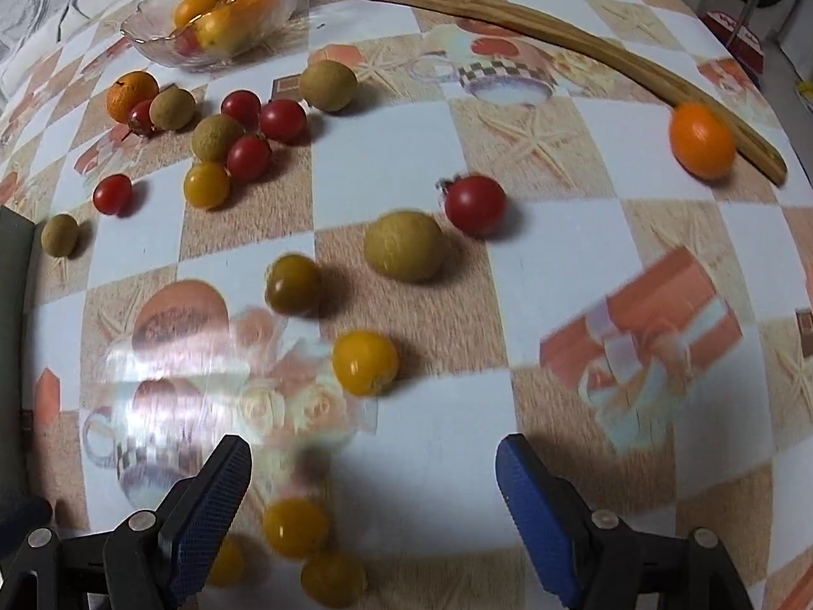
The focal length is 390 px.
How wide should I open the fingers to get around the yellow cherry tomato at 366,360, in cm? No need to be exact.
Close to 2 centimetres.
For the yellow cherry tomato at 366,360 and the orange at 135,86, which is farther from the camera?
Farther: the orange
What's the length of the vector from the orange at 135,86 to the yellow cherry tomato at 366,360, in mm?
Best guess: 220 millimetres.
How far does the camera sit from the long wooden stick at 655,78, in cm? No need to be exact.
Looks like 14 centimetres.
